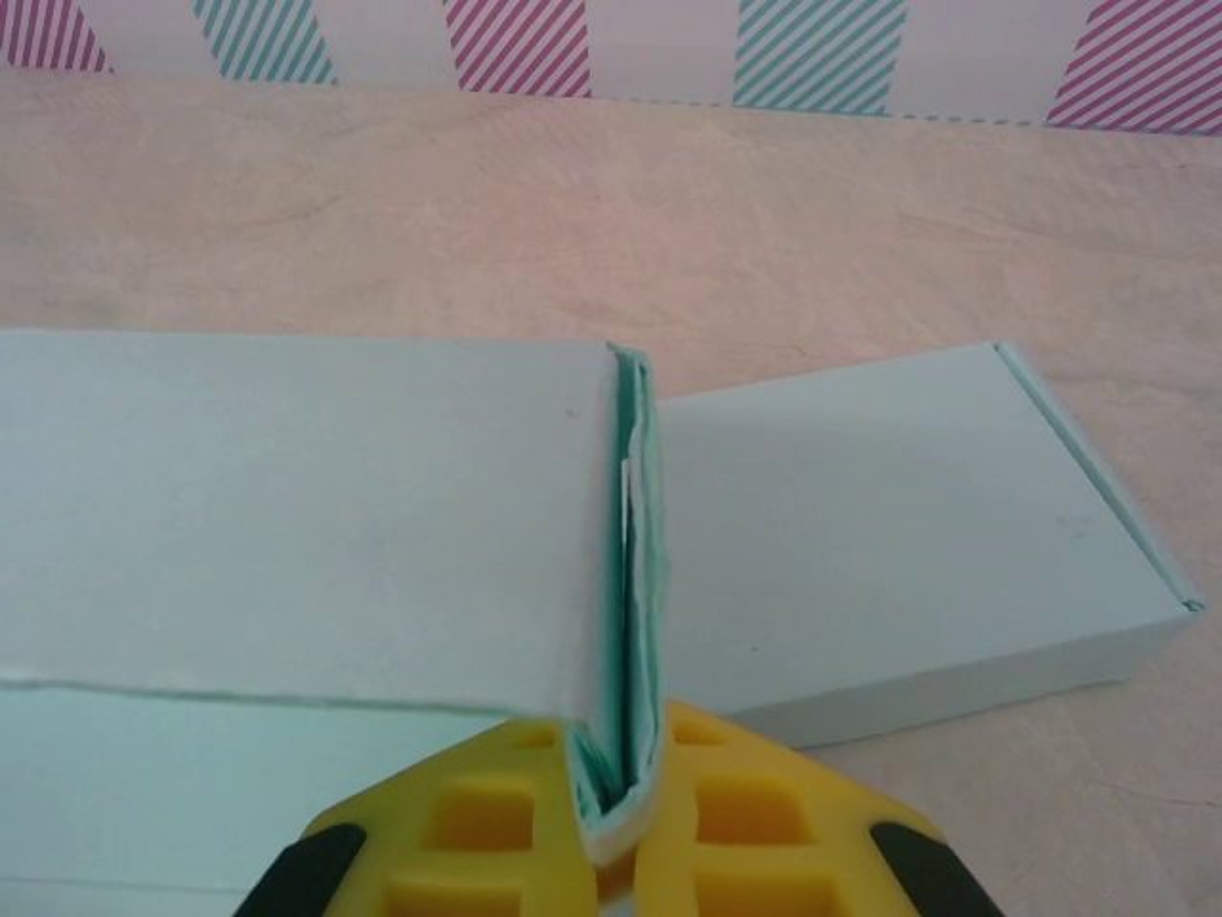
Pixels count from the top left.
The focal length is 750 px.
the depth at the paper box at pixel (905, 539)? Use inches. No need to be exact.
Roughly 8 in.
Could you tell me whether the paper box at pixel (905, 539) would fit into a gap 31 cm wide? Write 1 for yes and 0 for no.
1
